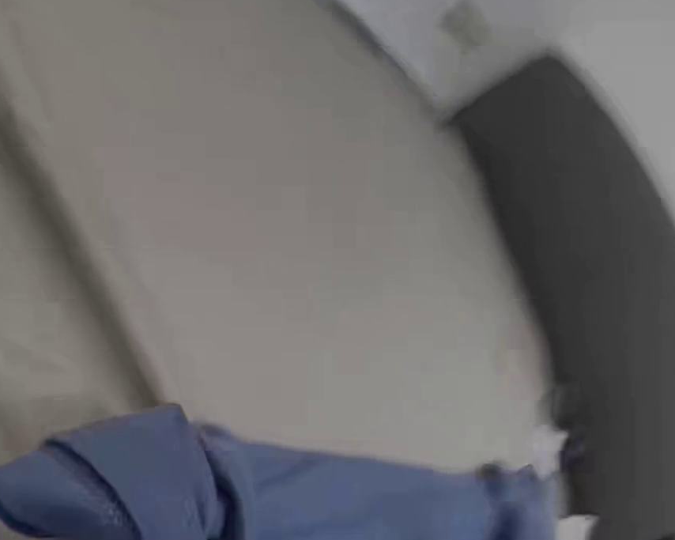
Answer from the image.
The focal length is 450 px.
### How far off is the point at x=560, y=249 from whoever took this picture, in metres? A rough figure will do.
Roughly 1.22 m.

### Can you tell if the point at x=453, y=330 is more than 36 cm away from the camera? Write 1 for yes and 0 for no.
1

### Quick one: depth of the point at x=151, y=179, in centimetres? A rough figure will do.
Roughly 22 cm.

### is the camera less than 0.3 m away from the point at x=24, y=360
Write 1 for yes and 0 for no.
1

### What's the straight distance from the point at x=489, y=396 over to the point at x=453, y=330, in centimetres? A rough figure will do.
Roughly 15 cm.

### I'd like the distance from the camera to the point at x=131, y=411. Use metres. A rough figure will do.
Roughly 0.15 m.

